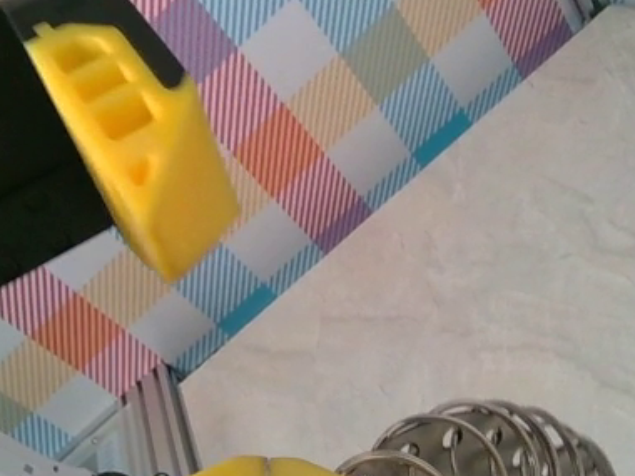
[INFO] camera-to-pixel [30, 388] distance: 32.8 inches
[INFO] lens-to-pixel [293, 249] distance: 34.8 inches
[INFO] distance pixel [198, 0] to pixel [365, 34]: 8.1 inches
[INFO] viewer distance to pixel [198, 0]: 27.9 inches
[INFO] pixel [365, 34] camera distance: 31.2 inches
